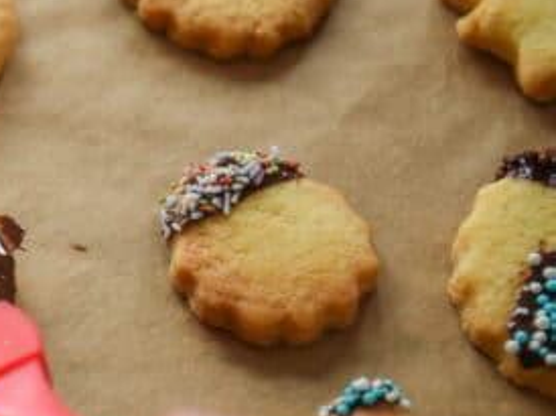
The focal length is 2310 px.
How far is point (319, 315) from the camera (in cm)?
53.5
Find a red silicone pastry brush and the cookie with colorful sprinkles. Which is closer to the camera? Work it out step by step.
Red silicone pastry brush: pixel (17, 402), depth ≈ 48.3 cm
Cookie with colorful sprinkles: pixel (266, 248), depth ≈ 54.4 cm
Depths: 48.3 < 54.4
Closer: red silicone pastry brush
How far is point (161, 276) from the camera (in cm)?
54.8
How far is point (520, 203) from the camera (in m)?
0.551
